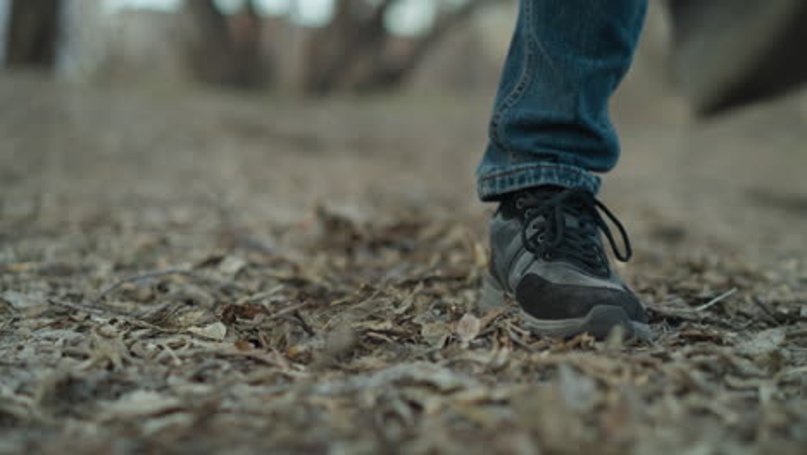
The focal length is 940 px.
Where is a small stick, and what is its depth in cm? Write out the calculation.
Position in the image: (142, 278)
Endpoints: (93, 300), (190, 271)
Size in the image = sqrt((190 - 93)**2 + (300 - 271)**2) = 101 px
Real size ~ 13.2 cm
Depth = focal length * real size / size in the image = 940 * 13.2 / 101 = 122.9 cm
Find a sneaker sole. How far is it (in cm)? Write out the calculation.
Position in the image: (569, 326)
Endpoints: (480, 300), (652, 335)
Size in the image = sqrt((652 - 480)**2 + (335 - 300)**2) = 176 px
Real size ~ 19.1 cm
Depth = focal length * real size / size in the image = 940 * 19.1 / 176 = 102.0 cm
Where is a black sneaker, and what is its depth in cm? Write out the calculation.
Position in the image: (561, 266)
Endpoints: (502, 202), (640, 338)
Size in the image = sqrt((640 - 502)**2 + (338 - 202)**2) = 194 px
Real size ~ 22.3 cm
Depth = focal length * real size / size in the image = 940 * 22.3 / 194 = 108.1 cm
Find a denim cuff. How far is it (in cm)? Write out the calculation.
Position in the image: (533, 178)
Endpoints: (476, 185), (597, 176)
Size in the image = sqrt((597 - 476)**2 + (185 - 176)**2) = 121 px
Real size ~ 14.3 cm
Depth = focal length * real size / size in the image = 940 * 14.3 / 121 = 111.1 cm
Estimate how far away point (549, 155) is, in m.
1.100
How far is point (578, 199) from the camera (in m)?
1.113
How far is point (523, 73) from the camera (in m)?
1.109
